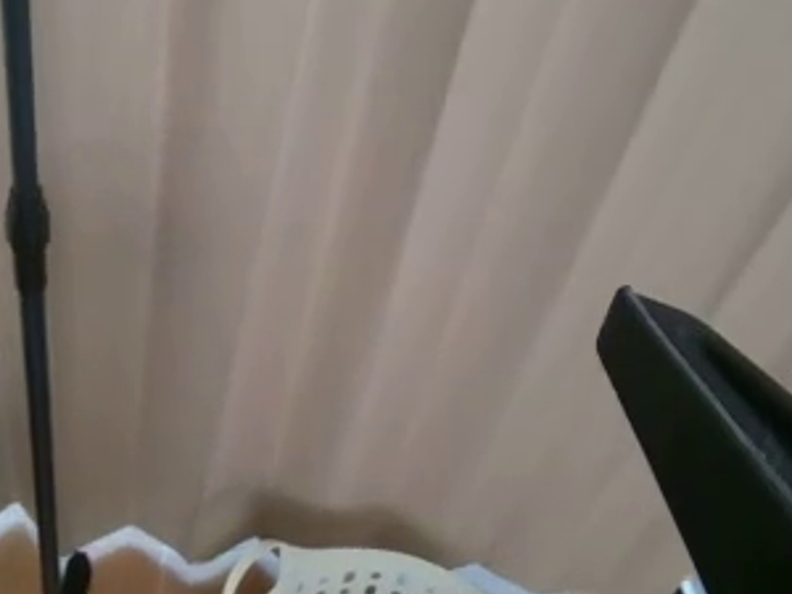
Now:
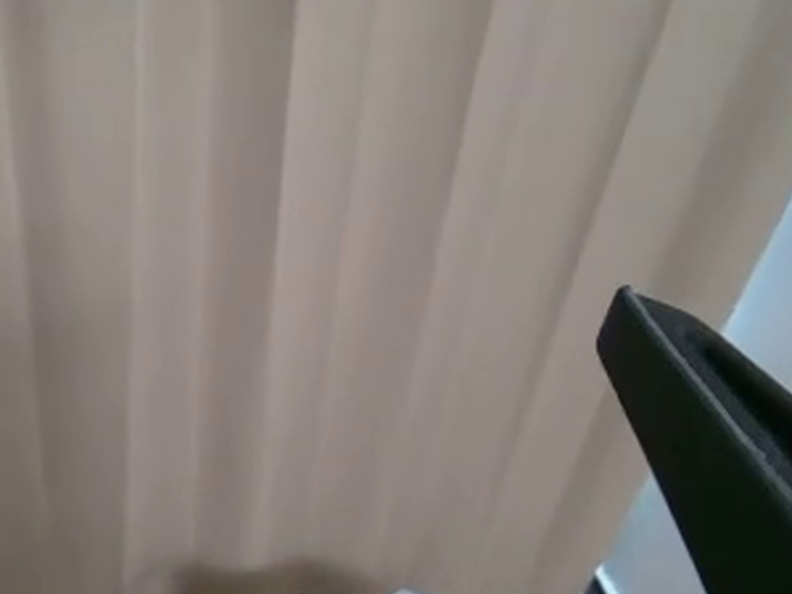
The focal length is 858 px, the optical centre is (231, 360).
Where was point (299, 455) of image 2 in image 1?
[398, 407]
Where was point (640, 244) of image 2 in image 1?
out of view
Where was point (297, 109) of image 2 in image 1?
[467, 46]
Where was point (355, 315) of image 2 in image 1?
[485, 275]
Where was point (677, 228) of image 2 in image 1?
out of view
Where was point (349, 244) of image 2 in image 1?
[495, 199]
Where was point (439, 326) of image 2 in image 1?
[574, 300]
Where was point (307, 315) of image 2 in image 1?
[435, 267]
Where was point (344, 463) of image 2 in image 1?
[443, 422]
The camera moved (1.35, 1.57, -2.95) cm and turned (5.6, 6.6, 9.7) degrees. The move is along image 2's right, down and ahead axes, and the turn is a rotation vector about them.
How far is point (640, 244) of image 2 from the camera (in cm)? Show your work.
Match in image 1: out of view, so can't triangulate
Estimated depth ≈ 105.6 cm
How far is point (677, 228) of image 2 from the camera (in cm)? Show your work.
Match in image 1: out of view, so can't triangulate
Estimated depth ≈ 105.0 cm
